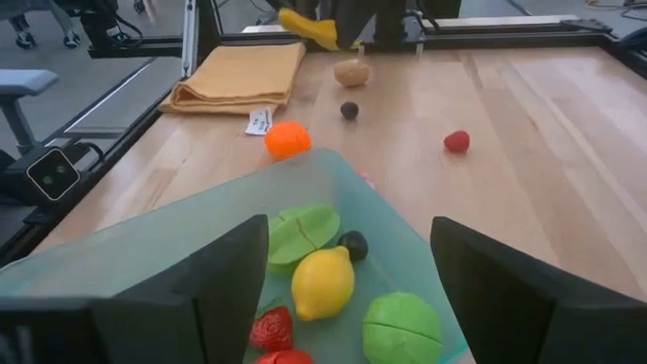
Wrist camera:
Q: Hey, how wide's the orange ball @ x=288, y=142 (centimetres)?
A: 4.7cm
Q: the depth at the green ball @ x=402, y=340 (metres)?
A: 0.182m
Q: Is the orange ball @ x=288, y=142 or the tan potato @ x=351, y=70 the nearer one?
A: The orange ball
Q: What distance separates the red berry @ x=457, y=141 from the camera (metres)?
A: 0.366m
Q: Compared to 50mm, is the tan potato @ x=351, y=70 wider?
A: No
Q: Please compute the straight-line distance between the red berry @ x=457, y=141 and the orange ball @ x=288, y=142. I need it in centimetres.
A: 19.0cm
